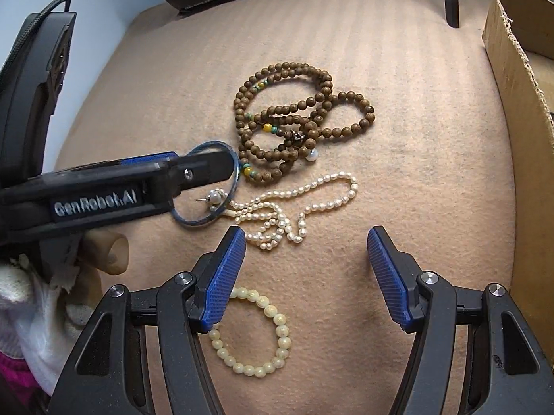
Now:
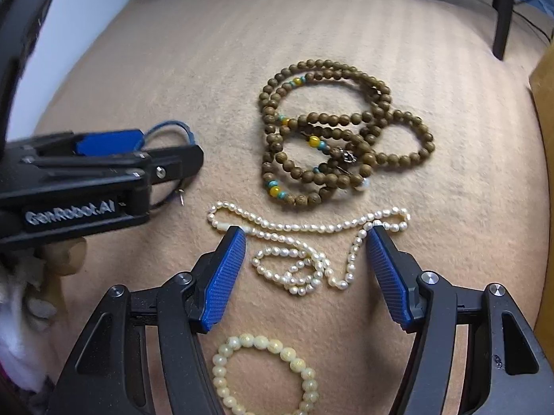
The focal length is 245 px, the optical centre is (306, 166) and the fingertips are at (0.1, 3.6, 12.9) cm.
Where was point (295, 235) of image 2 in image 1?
[263, 203]
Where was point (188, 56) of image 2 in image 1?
[181, 79]
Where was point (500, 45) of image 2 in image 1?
[452, 13]
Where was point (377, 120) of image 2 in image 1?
[322, 103]
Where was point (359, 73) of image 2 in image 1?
[308, 68]
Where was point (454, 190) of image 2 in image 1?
[396, 150]
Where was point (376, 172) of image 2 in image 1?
[323, 144]
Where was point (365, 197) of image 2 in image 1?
[316, 165]
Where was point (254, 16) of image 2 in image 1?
[231, 35]
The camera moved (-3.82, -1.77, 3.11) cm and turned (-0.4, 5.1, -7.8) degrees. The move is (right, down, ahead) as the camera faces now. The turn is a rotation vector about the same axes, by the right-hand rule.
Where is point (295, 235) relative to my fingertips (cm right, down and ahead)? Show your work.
In image 1: (263, 203)
Lens distortion: small
Corrected for the turn = (263, 203) rotated by (0.4, -5.1, 7.8) degrees = (236, 194)
Shift in x = 236 - 295 = -59 px
Pixels from centre = 236 - 306 = -70 px
Depth = (focal length * move right - pixels from centre * move ahead) / shift = (245 * (-3.82) - (-70) * 3.11) / (-59) = (-935.9 - (-217.7)) / (-59) = -718.2 / (-59) = 12.2 cm
Right of the camera = (x - centre x) * depth / focal length = (295 - 306) * 12.2 / 245 = -0.5 cm
Down from the camera = (y - centre y) * depth / focal length = (235 - 166) * 12.2 / 245 = 3.4 cm
From the fingertips = (right, down, depth) - fingertips = (-0.5, 3.4, 12.2) - (0.1, 3.6, 12.9) = (-0.6, -0.2, -0.7) cm
Between the fingers? yes
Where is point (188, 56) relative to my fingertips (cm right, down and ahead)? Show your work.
In image 1: (181, 79)
Lens distortion: too large to triangulate
Estimated depth ~ 20.0 cm
Right of the camera ~ -11.4 cm
Down from the camera ~ -10.6 cm
From the fingertips = (right, down, depth) - fingertips = (-11.4, -10.6, 20.0) - (0.1, 3.6, 12.9) = (-11.5, -14.2, 7.1) cm
Between the fingers? no
